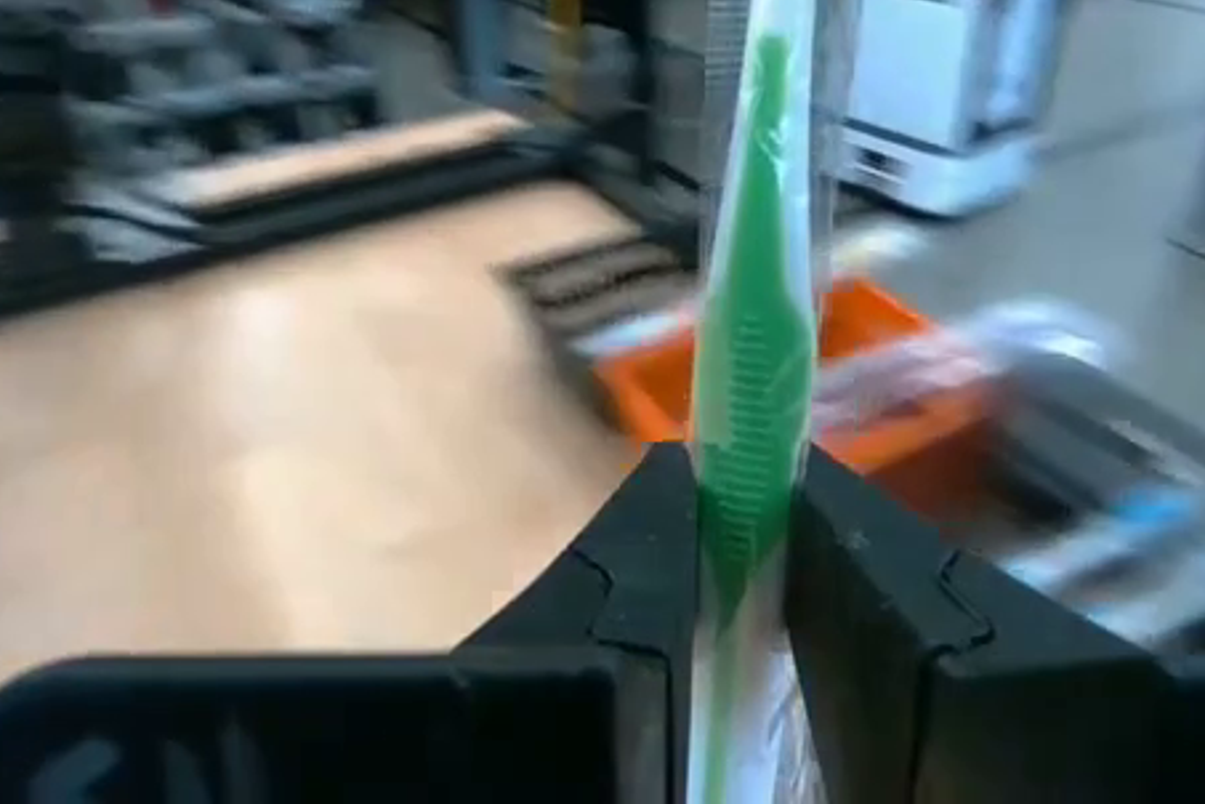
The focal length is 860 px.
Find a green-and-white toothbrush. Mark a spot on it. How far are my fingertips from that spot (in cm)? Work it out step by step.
Where the fingertips would meet: at (728, 474), depth ≈ 10.9 cm
Green-and-white toothbrush: at (756, 347), depth ≈ 8.6 cm
Forward = object depth - fingertip depth = 8.6 - 10.9 = -2.3 cm
Right of the fingertips ≈ 0.1 cm
Down from the fingertips ≈ -1.7 cm
Distance = √(forward² + right² + down²) = √((-2.3)² + 0.1² + (-1.7)²) = 2.9 cm
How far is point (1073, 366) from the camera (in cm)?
35.1
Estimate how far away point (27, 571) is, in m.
0.367
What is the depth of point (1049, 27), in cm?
237.9
